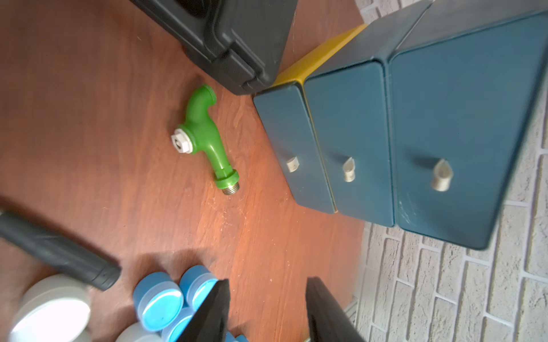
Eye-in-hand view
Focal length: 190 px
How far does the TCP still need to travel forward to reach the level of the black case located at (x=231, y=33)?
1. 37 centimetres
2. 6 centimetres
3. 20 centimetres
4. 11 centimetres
4. 11 centimetres
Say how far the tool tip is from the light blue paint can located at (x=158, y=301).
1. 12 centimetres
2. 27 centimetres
1. 12 centimetres
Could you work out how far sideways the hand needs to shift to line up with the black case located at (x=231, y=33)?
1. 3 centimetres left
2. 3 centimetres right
1. 3 centimetres left
